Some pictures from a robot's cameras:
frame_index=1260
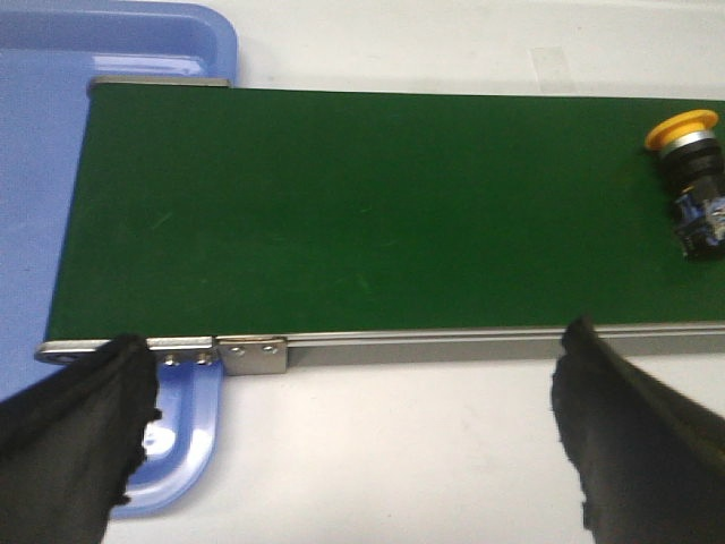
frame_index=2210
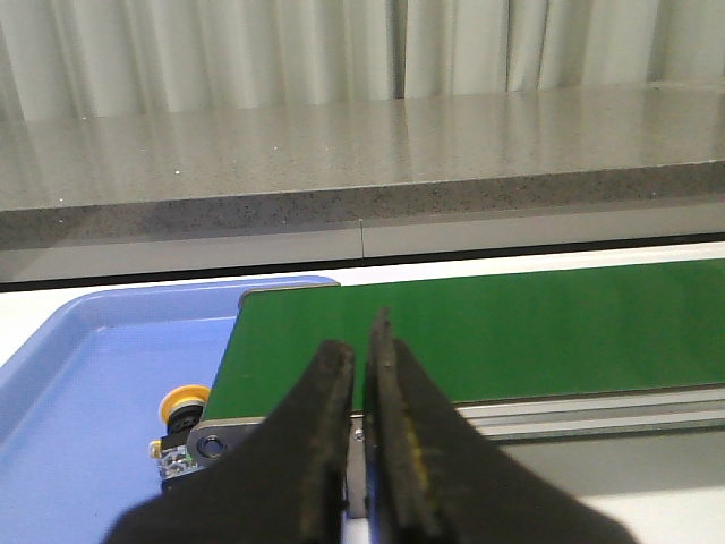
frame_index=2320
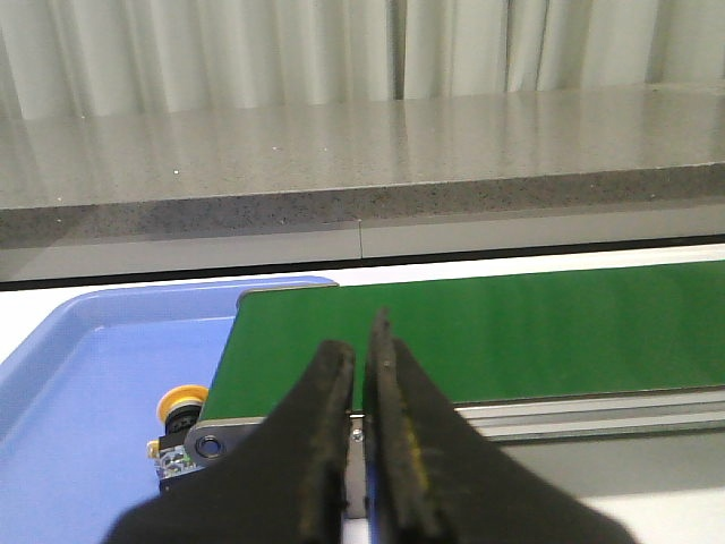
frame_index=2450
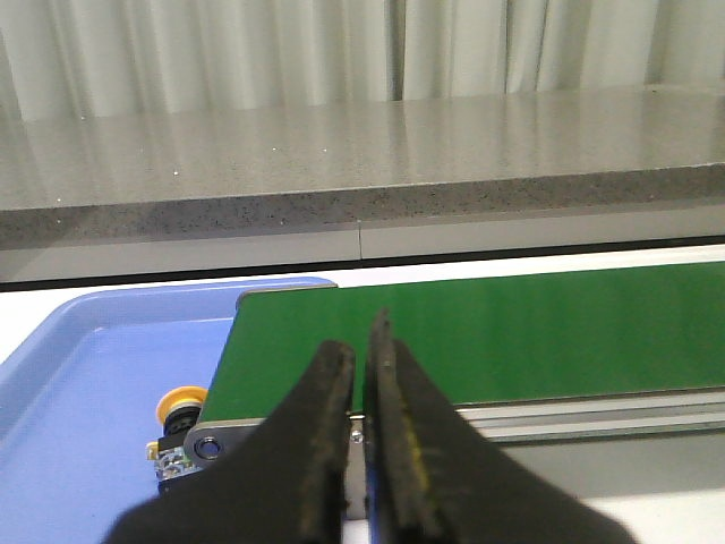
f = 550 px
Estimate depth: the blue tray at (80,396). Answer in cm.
43.8 centimeters
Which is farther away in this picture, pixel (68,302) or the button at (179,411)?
pixel (68,302)
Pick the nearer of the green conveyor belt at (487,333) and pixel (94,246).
the green conveyor belt at (487,333)
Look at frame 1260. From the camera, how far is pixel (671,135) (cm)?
33.5 centimeters
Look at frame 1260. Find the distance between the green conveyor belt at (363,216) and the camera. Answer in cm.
30.5 centimeters
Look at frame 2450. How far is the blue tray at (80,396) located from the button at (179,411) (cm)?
12.5 centimeters
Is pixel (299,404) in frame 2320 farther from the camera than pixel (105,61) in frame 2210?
no
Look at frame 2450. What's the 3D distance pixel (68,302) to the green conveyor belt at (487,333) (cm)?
39.1 centimeters
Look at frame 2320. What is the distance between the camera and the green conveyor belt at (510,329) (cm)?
37.0 centimeters
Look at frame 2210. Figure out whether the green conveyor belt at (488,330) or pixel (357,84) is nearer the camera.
the green conveyor belt at (488,330)
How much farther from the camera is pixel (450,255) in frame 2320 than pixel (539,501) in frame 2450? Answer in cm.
57.8 centimeters
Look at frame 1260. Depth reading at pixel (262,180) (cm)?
30.7 centimeters
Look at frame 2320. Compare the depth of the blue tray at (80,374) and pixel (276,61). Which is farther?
pixel (276,61)
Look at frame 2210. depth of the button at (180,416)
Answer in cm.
36.5 centimeters
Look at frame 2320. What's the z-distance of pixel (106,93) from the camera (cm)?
113.1 centimeters
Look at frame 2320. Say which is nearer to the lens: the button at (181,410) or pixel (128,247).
the button at (181,410)
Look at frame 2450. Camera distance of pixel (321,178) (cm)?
64.1 centimeters
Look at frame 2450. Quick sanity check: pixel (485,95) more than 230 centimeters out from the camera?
no
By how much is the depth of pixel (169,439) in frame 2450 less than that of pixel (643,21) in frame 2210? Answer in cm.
74.6 centimeters
